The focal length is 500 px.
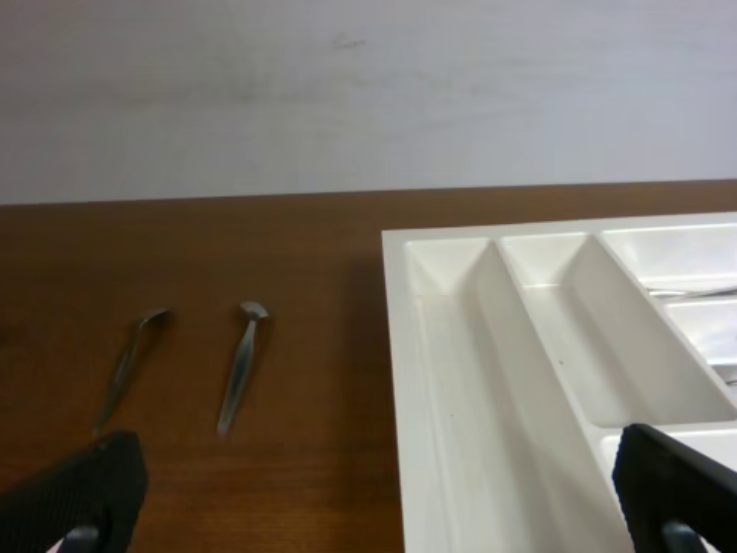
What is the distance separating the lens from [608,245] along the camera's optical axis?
38.8 centimetres

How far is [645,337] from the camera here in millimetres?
321

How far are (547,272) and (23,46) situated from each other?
610 mm

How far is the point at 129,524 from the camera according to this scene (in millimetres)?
92

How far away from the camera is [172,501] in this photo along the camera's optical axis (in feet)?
0.907

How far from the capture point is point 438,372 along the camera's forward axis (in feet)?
1.152

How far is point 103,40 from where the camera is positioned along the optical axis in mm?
557

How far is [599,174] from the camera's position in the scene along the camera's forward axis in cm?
60.4

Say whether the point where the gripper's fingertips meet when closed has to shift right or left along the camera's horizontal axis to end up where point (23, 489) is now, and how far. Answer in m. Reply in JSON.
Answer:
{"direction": "left", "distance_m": 0.050}

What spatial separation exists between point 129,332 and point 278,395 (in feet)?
0.506

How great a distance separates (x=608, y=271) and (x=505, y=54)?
11.63 inches

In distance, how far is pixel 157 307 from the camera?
0.434m

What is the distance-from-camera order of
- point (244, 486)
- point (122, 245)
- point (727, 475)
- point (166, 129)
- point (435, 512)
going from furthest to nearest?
point (166, 129)
point (122, 245)
point (244, 486)
point (435, 512)
point (727, 475)

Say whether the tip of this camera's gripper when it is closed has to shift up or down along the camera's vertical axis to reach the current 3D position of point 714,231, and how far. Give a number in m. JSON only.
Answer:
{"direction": "up", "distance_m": 0.071}

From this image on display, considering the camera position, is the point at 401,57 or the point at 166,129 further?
the point at 166,129

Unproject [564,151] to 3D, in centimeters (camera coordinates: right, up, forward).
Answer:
(23.6, 15.1, 59.2)

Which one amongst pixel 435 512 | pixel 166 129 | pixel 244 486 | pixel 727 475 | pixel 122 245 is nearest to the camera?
pixel 727 475

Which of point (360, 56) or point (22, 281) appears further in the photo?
point (360, 56)

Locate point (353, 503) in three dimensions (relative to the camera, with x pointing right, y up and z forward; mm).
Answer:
(-8, -123, 269)

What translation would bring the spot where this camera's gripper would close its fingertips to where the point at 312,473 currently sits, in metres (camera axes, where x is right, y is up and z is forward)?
(-0.034, -0.079, 0.191)

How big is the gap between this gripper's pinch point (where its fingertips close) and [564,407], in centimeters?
19.7

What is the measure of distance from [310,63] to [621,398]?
1.504 ft

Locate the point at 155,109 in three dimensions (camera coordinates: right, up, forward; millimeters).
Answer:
(-249, 195, 590)

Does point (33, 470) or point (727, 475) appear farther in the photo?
point (33, 470)

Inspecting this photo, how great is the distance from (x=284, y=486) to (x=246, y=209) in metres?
0.387

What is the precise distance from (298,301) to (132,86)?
13.83 inches

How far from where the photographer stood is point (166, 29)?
54.8 cm
